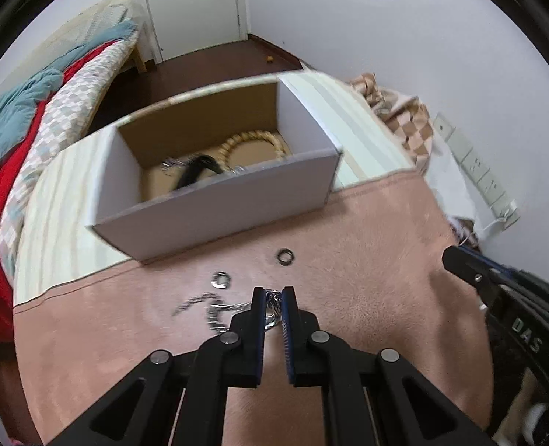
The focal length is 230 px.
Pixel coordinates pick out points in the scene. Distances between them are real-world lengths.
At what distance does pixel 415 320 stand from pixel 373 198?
12.3cm

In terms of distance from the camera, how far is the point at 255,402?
12.4 cm

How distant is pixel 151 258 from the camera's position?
0.584ft

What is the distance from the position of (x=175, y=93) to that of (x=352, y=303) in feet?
4.980

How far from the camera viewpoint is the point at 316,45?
3.279 ft

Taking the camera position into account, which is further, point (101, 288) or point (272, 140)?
point (272, 140)

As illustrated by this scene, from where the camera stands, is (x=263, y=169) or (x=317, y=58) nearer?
(x=263, y=169)

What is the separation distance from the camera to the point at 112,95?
1.296 meters

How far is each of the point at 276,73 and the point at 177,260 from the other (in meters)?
1.486

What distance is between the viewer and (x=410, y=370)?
4.8 cm

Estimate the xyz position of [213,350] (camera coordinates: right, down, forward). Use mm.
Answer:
(-20, 41, 63)

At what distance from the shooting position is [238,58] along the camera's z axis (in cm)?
143.2

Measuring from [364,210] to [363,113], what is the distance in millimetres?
167

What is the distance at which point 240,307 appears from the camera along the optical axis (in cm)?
16.1

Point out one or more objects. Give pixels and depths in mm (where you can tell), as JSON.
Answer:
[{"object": "open white box", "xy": [233, 201], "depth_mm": 152}, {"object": "silver chain", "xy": [215, 316]}, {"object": "pink mat", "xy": [362, 279], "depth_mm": 171}, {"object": "beaded bracelet", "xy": [252, 140]}]

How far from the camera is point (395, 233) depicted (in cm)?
19.1

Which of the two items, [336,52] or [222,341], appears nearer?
[222,341]

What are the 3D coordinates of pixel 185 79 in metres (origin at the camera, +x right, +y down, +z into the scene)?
(-0.624, -1.030, 1.276)
